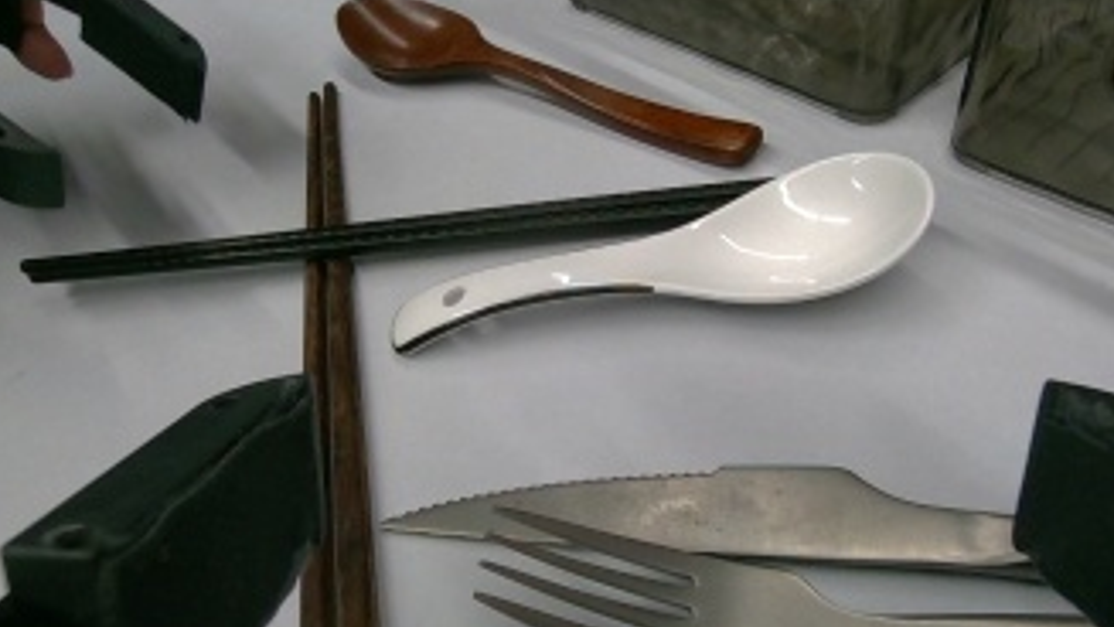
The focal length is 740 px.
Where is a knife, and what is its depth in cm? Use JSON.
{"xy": [785, 512], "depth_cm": 14.4}
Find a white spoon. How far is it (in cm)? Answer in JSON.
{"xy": [819, 230], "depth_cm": 18.0}
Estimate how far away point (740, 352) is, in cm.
17.3
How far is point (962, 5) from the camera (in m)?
0.213
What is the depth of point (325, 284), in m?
0.207
